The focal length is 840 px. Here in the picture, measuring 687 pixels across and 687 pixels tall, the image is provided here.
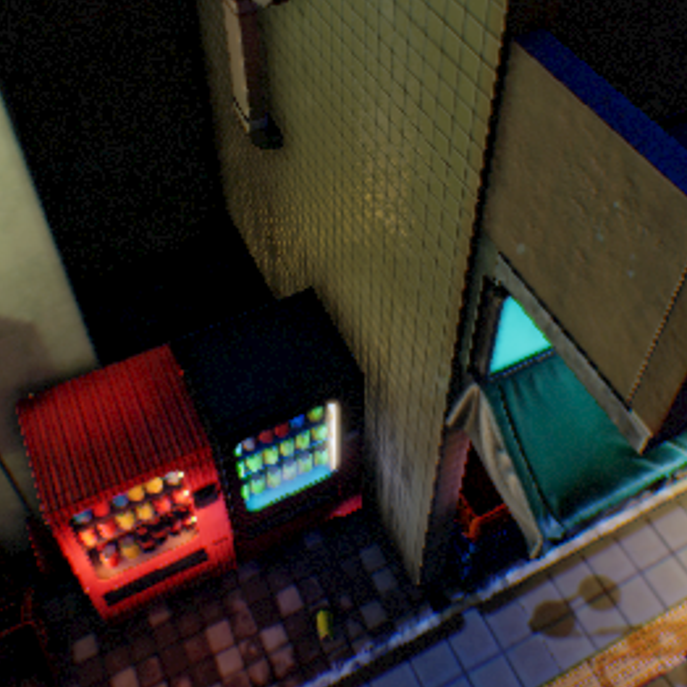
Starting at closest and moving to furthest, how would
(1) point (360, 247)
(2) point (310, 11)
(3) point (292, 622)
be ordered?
(2) point (310, 11) → (1) point (360, 247) → (3) point (292, 622)

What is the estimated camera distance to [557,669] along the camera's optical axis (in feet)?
23.3

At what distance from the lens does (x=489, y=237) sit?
12.5 ft

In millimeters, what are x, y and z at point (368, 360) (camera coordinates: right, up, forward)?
(182, -69, 6225)

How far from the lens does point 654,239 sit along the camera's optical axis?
2.74m

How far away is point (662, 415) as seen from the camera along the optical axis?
3144mm

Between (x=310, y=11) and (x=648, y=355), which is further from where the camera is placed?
(x=310, y=11)

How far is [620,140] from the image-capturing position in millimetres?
2670

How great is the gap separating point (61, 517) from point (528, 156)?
13.0 feet

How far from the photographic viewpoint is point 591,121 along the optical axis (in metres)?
2.76

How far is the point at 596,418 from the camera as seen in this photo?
506cm

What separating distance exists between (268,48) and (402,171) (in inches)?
75.8

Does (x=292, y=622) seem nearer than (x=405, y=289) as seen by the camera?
No

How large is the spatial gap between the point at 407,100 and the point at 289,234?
3205 mm

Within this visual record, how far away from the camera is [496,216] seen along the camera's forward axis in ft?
12.0

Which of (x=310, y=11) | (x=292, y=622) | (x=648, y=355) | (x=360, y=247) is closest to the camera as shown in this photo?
(x=648, y=355)

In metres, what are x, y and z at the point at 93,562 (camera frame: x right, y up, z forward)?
(-1.87, -1.55, 6.71)

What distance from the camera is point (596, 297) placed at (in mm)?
3200

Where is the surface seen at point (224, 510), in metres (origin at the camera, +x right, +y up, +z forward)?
(-0.89, -1.17, 6.64)

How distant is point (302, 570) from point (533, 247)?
4.77 m

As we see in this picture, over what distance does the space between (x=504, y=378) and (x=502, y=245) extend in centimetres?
123

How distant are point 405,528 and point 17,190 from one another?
4.05 metres
